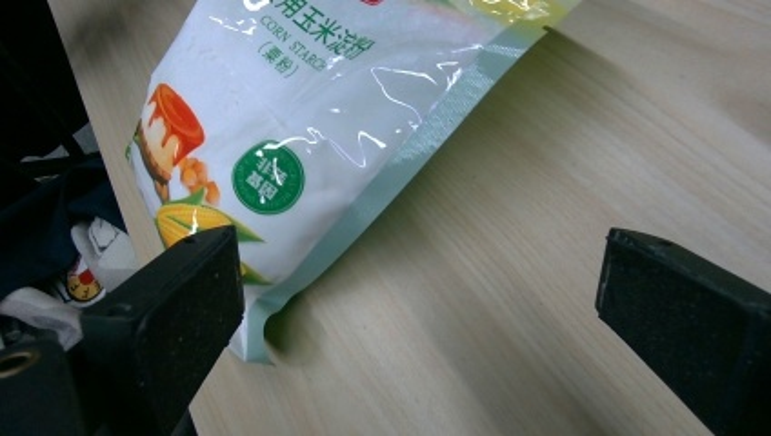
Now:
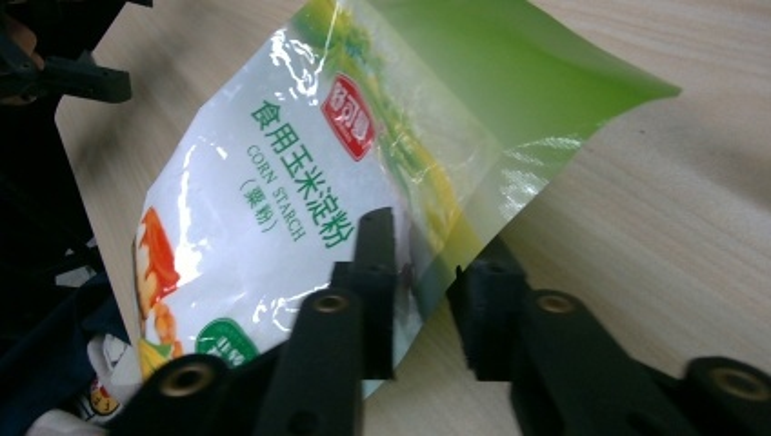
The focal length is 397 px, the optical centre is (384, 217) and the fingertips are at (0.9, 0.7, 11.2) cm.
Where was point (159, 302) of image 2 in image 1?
[184, 157]
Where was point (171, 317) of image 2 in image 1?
[201, 163]
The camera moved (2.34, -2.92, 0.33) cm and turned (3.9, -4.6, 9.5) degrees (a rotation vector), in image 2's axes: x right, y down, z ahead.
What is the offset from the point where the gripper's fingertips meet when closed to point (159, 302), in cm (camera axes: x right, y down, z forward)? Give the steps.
Match in image 1: (184, 157)
Lens distortion: small
With the camera's turn undone = (184, 157) rotated by (-3.9, 4.6, -9.5) degrees = (219, 216)
Parallax in y = 216 - 302 = -86 px
Pixels from centre = 216 - 217 = -1 px
Depth = (focal length × move down - pixels from centre × move ahead) / parallax = (397 × (-2.92) - (-1) × 0.33) / (-86) = (-1159.24 - (-0.33)) / (-86) = -1158.91 / (-86) = 13.5 cm
Right of the camera = (x - centre x) × depth / focal length = (159 - 384) × 13.5 / 397 = -7.7 cm
Down from the camera = (y - centre y) × depth / focal length = (302 - 217) × 13.5 / 397 = 2.9 cm
From the fingertips = (right, down, depth) - fingertips = (-7.7, 2.9, 13.5) - (0.9, 0.7, 11.2) = (-8.6, 2.2, 2.3) cm
Would closing now pinch that exact spot? no
